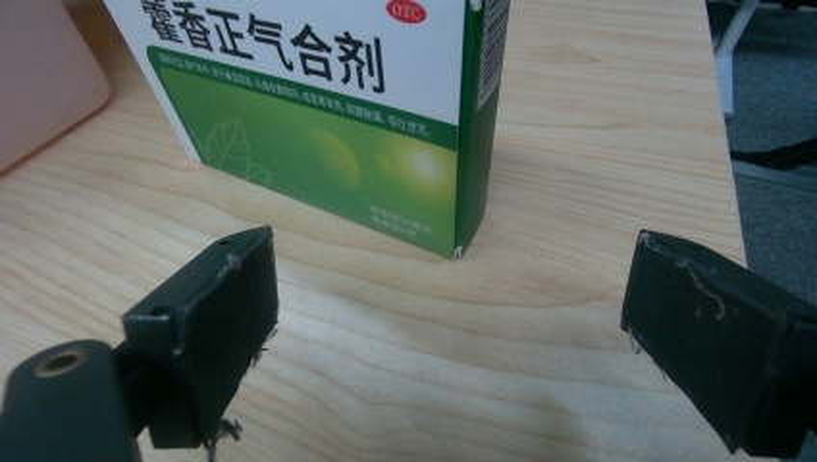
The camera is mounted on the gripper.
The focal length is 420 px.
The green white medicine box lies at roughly 123 millimetres from the camera.
